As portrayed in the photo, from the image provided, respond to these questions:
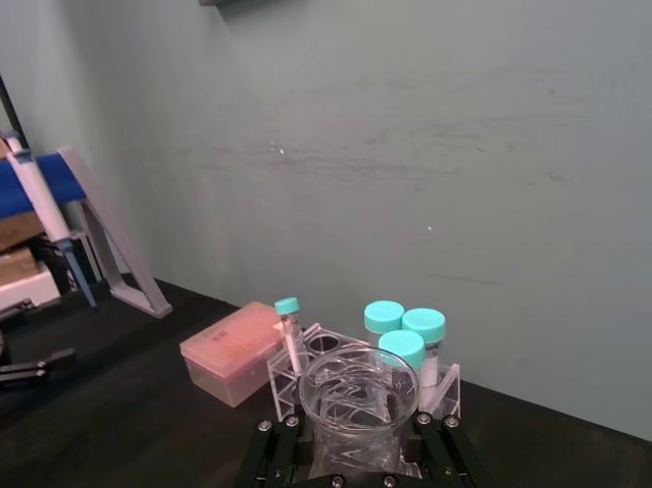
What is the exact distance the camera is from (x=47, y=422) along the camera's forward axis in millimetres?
444

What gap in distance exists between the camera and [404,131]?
0.658 m

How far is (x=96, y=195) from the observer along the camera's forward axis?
0.572 m

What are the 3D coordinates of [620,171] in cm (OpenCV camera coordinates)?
(37.1, -9.1, 50.2)

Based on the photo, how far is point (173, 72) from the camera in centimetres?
95.7

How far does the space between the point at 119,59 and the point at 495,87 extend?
0.989 meters

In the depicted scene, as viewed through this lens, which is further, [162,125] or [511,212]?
[162,125]

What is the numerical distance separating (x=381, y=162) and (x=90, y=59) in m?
1.000

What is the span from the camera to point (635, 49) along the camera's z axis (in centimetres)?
45.2

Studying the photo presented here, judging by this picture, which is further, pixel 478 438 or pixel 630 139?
pixel 630 139

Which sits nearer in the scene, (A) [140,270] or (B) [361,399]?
(B) [361,399]

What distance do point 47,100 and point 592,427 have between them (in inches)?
70.94

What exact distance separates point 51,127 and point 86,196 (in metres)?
1.258

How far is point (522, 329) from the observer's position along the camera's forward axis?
65.8 centimetres

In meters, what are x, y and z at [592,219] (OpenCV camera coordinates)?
(0.360, -0.033, 0.539)

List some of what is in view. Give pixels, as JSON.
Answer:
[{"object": "pipette stand", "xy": [100, 224]}]

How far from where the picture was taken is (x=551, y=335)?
63.2cm

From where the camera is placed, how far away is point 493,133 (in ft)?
1.890
